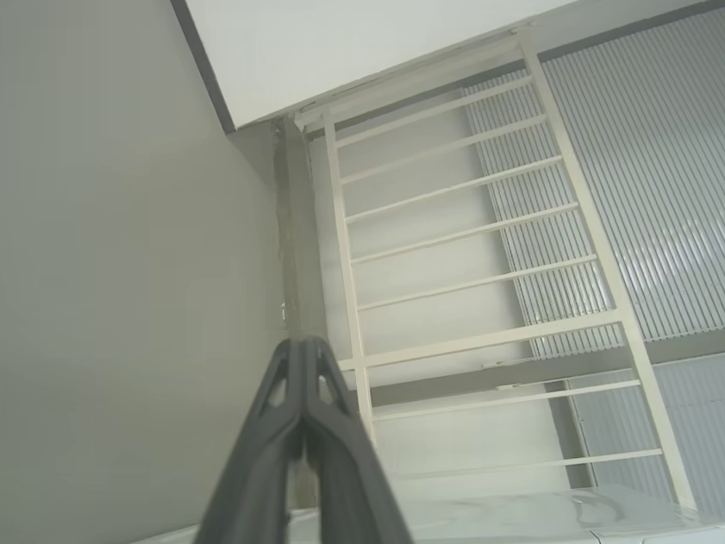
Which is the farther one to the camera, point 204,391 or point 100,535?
point 204,391

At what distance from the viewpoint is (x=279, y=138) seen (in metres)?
1.616

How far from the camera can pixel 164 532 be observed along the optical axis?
675mm

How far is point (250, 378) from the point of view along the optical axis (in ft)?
3.447

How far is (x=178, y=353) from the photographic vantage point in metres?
0.823

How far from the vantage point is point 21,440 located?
503 mm

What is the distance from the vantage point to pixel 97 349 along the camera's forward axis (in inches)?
25.52

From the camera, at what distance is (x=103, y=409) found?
2.079 feet

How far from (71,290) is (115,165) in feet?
0.953

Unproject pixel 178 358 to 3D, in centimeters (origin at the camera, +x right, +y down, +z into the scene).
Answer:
(-37.3, 17.7, 82.0)

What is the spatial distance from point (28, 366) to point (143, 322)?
230 mm

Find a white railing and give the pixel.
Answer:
(471,255)

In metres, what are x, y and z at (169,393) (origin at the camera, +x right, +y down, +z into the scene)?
(-0.372, 0.237, 0.779)

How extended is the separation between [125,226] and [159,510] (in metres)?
0.517

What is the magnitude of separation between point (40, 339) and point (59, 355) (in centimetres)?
3.8

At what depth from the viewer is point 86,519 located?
56.0 cm

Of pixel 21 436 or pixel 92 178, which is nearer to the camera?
pixel 21 436
